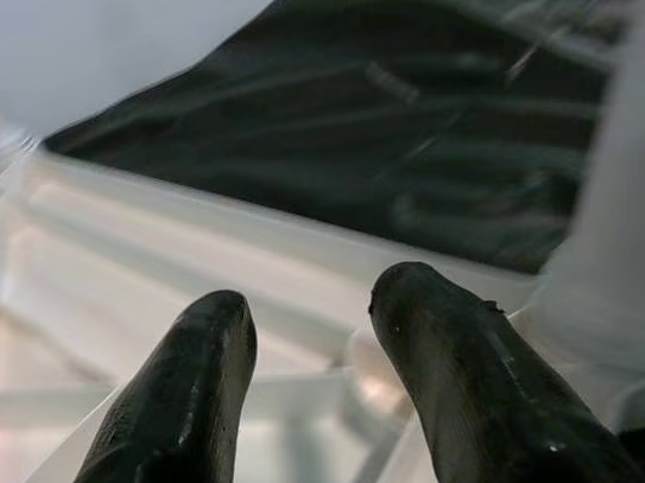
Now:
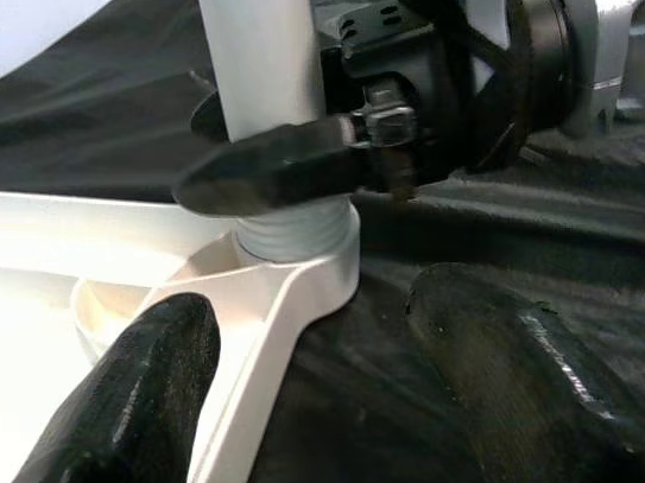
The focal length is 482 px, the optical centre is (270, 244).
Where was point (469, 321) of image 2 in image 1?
on the gripper
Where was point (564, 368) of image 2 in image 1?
on the gripper
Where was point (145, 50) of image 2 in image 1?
[316, 46]
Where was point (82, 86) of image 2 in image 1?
[257, 77]
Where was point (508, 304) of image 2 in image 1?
on the gripper
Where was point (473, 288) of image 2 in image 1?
on the gripper
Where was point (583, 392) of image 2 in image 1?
on the gripper
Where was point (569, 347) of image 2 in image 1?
on the gripper
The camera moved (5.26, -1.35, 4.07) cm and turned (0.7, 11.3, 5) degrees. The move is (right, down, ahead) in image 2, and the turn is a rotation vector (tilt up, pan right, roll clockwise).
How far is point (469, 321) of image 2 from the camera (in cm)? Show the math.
Same point in image 1: it moves with the camera, so can't triangulate
Depth by eye ~ 7.9 cm
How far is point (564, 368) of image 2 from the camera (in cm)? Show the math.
Same point in image 1: it moves with the camera, so can't triangulate
Depth by eye ~ 6.3 cm
